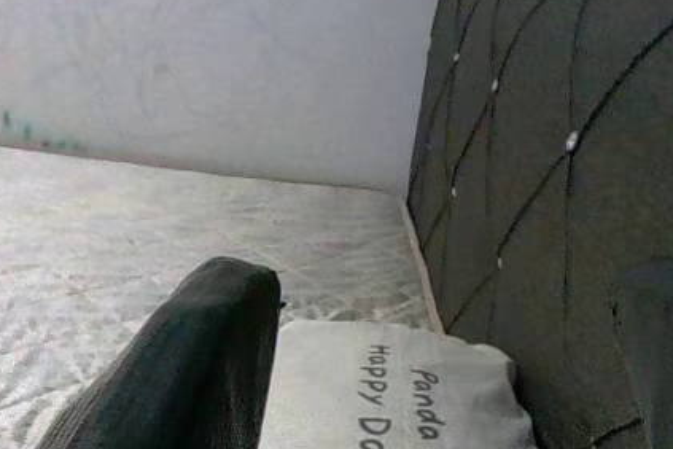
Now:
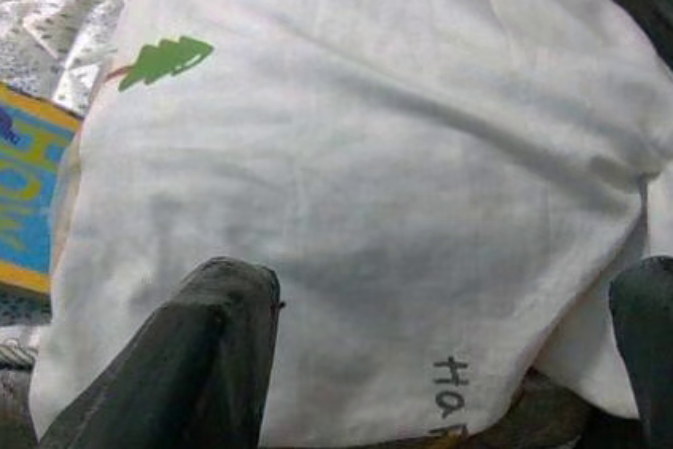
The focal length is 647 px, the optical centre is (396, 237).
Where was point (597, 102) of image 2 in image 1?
out of view
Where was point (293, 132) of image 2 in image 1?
out of view
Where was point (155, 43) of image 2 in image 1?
out of view
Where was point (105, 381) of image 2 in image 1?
on the gripper
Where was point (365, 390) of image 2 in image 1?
out of view
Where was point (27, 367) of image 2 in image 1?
out of view
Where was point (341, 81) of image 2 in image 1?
out of view
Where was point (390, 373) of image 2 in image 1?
out of view
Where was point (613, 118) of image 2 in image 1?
out of view
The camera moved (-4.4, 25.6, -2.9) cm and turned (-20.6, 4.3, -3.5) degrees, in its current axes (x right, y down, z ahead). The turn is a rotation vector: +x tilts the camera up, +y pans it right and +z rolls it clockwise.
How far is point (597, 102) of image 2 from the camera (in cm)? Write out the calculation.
Match in image 1: out of view, so can't triangulate
Depth by eye ≈ 28.4 cm
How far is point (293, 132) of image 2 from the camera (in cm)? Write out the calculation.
Match in image 1: out of view, so can't triangulate
Depth by eye ≈ 28.2 cm
